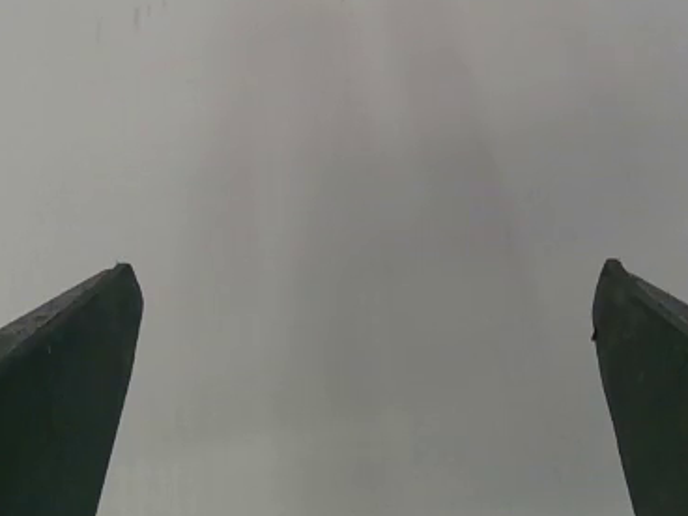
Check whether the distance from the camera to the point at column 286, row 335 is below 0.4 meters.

Yes

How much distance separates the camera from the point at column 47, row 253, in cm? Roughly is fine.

The point at column 47, row 253 sits about 27 centimeters away.

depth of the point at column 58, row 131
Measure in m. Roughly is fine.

That's 0.29 meters.

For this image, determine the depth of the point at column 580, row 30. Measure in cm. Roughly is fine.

Around 27 centimeters.

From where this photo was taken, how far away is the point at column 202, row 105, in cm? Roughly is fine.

Its depth is about 28 centimeters.

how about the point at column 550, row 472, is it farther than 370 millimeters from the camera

No

